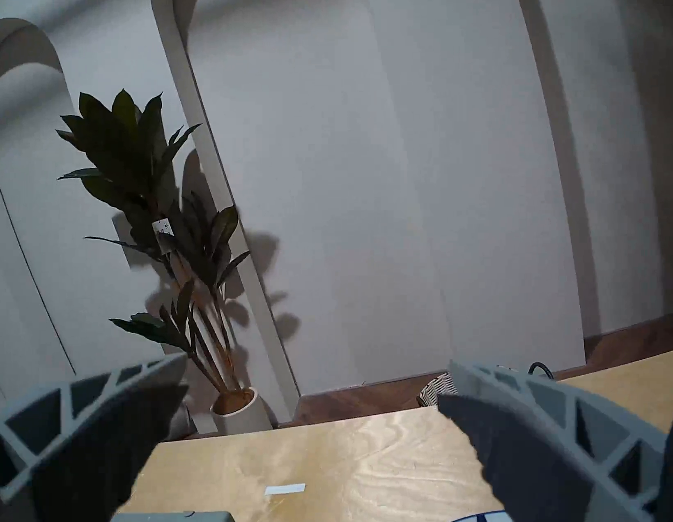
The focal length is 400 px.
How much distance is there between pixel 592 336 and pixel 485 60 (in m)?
1.277

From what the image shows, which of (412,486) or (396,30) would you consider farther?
(396,30)

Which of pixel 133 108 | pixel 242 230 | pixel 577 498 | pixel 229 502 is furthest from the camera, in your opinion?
pixel 242 230

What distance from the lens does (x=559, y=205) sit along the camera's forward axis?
1431mm

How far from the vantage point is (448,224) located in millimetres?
1500

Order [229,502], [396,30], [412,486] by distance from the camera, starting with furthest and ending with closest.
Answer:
[396,30], [229,502], [412,486]

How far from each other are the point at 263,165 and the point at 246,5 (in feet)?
2.203

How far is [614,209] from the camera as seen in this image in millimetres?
1585

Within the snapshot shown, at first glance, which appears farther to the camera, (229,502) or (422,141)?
(422,141)

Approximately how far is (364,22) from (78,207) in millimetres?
1591

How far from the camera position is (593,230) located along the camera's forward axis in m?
1.619

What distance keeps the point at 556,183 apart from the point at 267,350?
133.7 cm

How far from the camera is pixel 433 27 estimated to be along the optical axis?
4.333 feet

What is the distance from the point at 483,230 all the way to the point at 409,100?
552 mm

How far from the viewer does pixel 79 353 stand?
2.092 m

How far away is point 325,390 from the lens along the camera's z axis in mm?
1986

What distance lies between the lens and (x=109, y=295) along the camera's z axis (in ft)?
6.398

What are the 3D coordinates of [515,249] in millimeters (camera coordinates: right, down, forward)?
(675, -40, 1497)

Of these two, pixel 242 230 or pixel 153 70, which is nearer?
pixel 153 70

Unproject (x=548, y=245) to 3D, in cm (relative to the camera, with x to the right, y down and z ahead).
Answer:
(79.6, -5.6, 147.6)

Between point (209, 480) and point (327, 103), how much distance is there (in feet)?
4.849

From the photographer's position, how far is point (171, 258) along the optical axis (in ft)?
5.124

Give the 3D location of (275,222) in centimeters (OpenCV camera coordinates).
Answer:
(-27.2, -17.1, 177.9)
